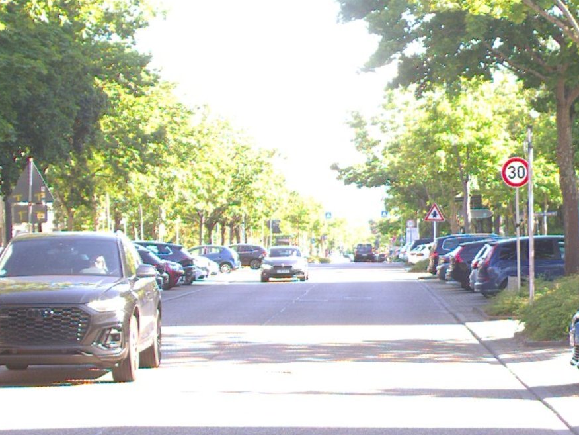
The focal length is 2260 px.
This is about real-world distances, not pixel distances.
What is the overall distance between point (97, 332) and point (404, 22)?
894 inches

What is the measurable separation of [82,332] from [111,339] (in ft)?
1.19

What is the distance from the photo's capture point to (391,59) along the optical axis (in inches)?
1783

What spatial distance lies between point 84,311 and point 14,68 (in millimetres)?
23012

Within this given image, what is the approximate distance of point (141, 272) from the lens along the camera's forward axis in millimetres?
25049

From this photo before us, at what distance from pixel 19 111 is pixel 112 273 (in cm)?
2257

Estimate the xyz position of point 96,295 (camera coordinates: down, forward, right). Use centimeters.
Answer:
(84, 2472, -209)

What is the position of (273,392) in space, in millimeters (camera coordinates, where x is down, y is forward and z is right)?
(1783, 23230, -164)

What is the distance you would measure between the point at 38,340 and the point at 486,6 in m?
17.6

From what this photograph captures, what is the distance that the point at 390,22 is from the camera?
45920 millimetres

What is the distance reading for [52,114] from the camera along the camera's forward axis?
58444 mm

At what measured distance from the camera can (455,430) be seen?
18.8 metres

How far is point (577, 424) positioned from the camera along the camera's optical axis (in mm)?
19773

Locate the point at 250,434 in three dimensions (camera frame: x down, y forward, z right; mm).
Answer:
(1726, 18164, -312)

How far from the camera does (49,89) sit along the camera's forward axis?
4801 centimetres

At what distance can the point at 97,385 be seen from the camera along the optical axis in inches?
962

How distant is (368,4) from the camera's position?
47902 millimetres

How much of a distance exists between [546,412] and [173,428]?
4029mm
